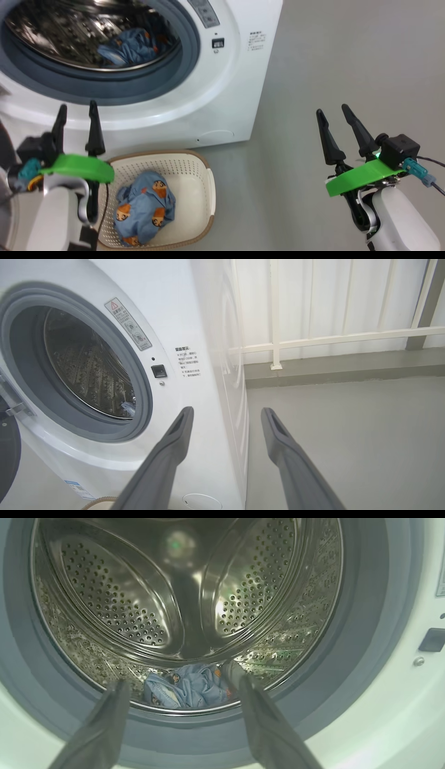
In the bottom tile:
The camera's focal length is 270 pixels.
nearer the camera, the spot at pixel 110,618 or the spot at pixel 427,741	the spot at pixel 427,741
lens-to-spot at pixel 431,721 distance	28.5 cm
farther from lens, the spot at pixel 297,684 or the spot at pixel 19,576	the spot at pixel 297,684
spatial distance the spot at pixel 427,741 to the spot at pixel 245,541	41.7 cm
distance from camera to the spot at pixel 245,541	53.8 cm
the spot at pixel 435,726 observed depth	28.9 cm
